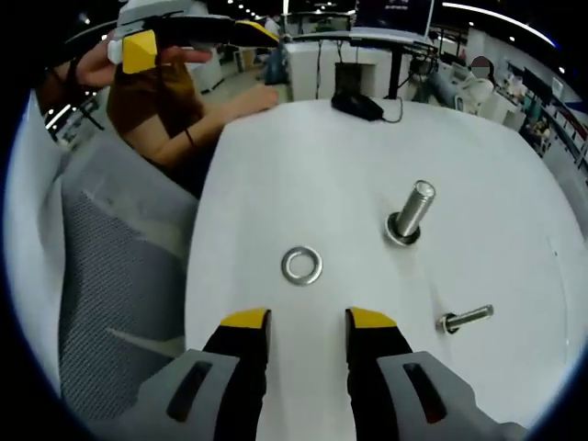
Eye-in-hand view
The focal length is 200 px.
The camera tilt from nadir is 36°.
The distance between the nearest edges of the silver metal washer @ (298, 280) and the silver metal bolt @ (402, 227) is 6.2 centimeters.
